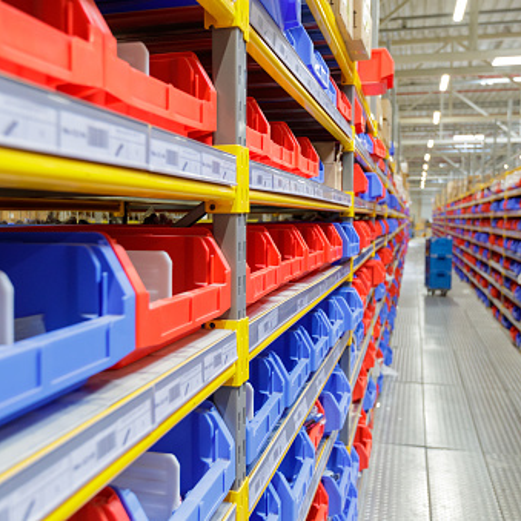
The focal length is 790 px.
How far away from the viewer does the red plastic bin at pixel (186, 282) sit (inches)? 47.5
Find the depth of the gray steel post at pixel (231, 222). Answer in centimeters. 124.0
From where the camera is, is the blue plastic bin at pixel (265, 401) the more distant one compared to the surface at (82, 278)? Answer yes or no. yes
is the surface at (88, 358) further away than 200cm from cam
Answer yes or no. no
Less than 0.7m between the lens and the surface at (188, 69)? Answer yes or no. no
